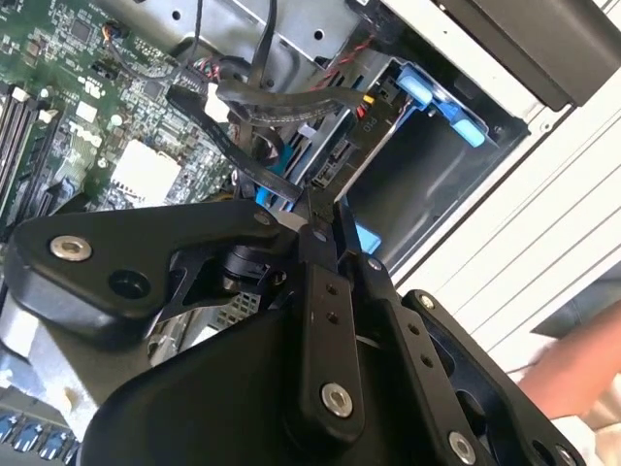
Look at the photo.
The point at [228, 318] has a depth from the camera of 23 centimeters.
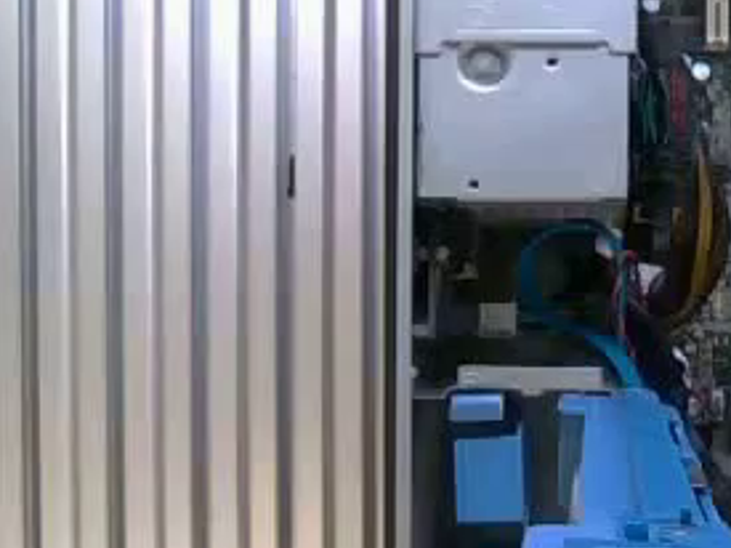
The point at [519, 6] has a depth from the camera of 31 centimeters.
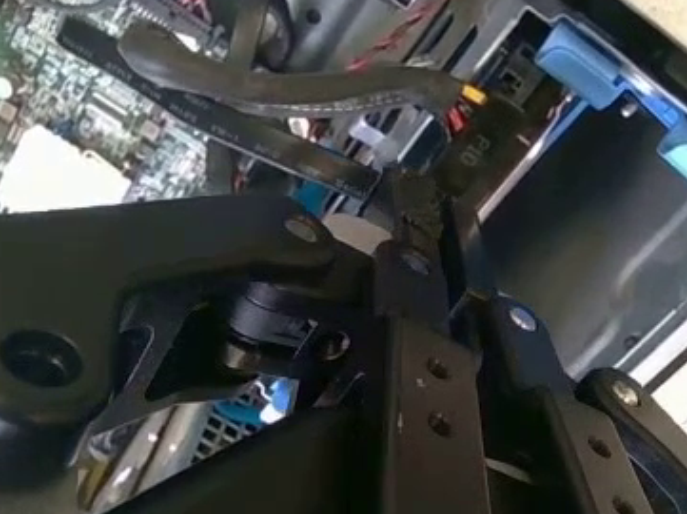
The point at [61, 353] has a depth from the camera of 8 centimeters.
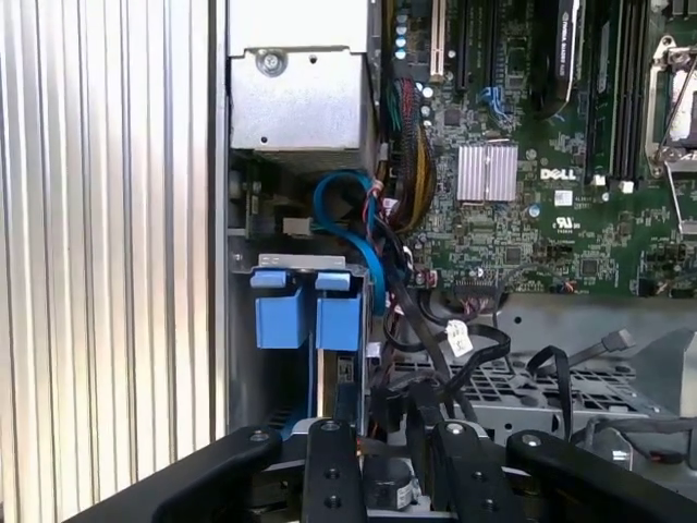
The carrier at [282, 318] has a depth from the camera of 22 centimeters.
